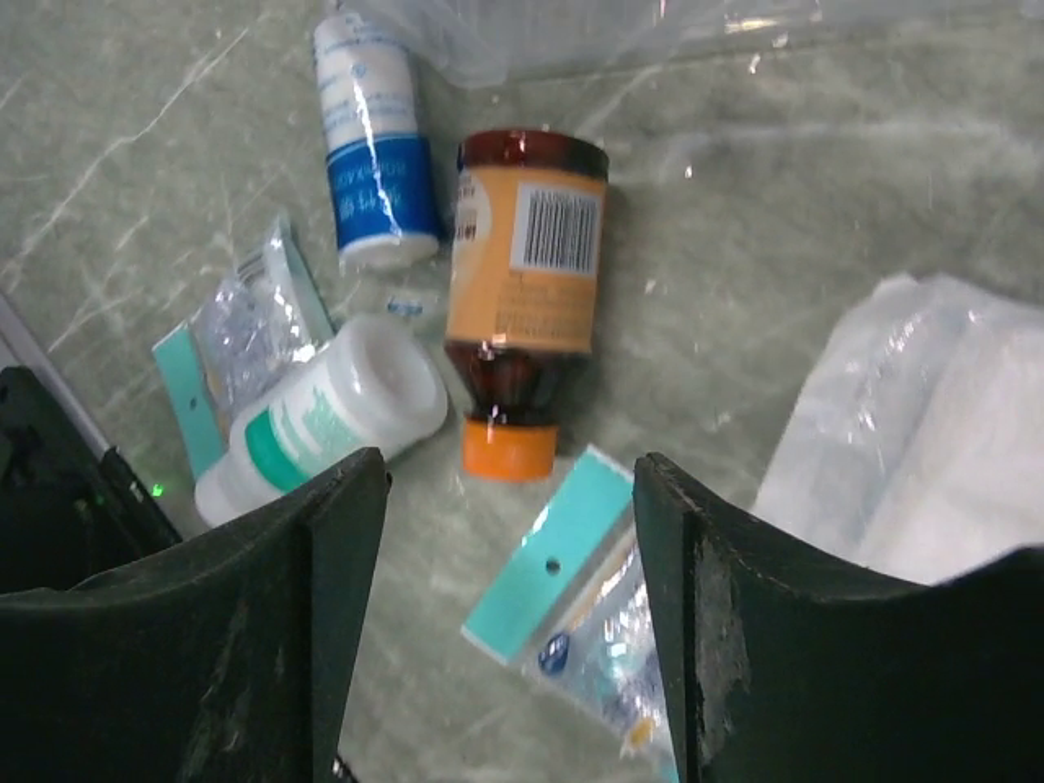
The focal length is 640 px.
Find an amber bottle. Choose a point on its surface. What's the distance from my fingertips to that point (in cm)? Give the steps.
Where the fingertips would meet: at (520, 459), depth ~ 14.9 cm
Amber bottle: at (530, 191), depth ~ 17.2 cm
Ahead = object depth - fingertip depth = 17.2 - 14.9 = 2.3 cm
Right of the fingertips ~ 0.2 cm
Down from the fingertips ~ -6.9 cm
Distance = sqrt(ahead**2 + right**2 + down**2) = sqrt(2.3**2 + 0.2**2 + (-6.9)**2) = 7.3 cm
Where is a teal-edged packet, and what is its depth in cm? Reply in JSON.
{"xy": [563, 619], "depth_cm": 20.6}
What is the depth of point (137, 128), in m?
0.302
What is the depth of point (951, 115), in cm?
16.6
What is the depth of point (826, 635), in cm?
5.6
